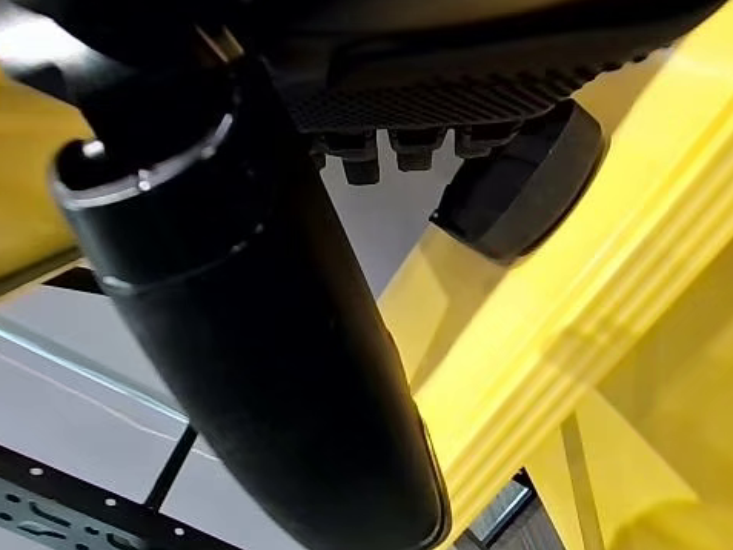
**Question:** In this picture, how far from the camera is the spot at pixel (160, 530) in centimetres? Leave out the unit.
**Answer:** 36.9

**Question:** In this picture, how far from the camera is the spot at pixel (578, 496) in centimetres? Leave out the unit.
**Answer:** 67.7

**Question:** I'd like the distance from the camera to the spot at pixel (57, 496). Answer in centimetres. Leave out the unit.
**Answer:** 34.7

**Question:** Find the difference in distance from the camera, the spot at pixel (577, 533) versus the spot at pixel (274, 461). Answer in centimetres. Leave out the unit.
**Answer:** 56.7

